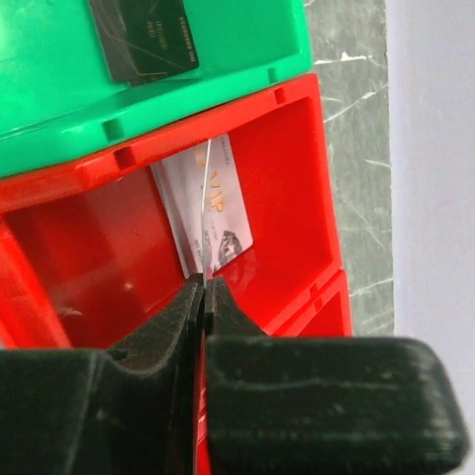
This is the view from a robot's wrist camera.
Measured along the approach axis, the fingertips are short of the white credit card at (178, 175) by 3.5 inches.
Along the tool axis, the dark credit card at (145, 35) sits beyond the tool tip by 5.4 inches.
Measured sideways from the fingers, the position of the white credit card at (178, 175) is 0.9 inches to the left.
The left/right displacement of the dark credit card at (145, 35) relative to the tool tip is 1.6 inches to the left.
